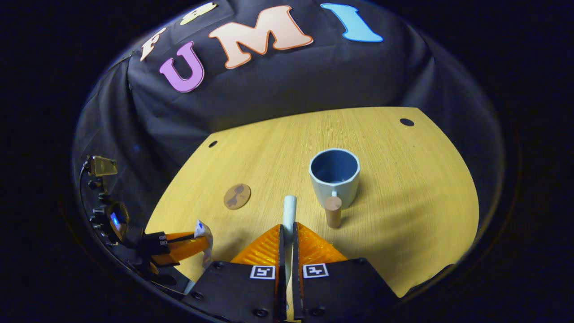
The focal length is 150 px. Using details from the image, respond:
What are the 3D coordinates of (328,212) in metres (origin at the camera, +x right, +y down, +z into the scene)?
(0.051, 0.068, 0.168)

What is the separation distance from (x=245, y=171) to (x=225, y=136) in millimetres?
384

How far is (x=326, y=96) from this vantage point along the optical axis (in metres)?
0.496

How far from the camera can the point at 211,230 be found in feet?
0.922

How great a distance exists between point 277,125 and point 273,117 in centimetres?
6.8

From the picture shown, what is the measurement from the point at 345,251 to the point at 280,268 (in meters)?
0.173

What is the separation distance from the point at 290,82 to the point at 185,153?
732 millimetres

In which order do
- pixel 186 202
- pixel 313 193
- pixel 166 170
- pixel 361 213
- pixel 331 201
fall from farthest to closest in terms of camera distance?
pixel 166 170
pixel 186 202
pixel 313 193
pixel 361 213
pixel 331 201

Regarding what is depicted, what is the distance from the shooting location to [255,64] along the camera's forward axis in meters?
0.420

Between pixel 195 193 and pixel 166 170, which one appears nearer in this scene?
pixel 195 193

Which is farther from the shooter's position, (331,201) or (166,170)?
(166,170)

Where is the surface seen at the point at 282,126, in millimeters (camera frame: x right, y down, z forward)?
(-19, -174, 556)

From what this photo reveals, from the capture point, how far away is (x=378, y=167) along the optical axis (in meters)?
0.278

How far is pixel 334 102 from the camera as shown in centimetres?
51.0

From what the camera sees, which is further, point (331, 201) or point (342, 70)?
point (342, 70)

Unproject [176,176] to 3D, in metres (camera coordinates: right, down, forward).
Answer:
(-0.539, 0.063, 0.545)

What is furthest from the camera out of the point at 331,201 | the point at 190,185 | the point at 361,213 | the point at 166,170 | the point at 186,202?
the point at 166,170

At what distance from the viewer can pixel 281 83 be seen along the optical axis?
48.1 centimetres

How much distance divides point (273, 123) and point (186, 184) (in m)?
0.477

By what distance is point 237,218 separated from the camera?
0.295m

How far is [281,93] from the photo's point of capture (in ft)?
1.706

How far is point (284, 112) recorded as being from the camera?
586 mm

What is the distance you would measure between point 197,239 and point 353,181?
0.268 m
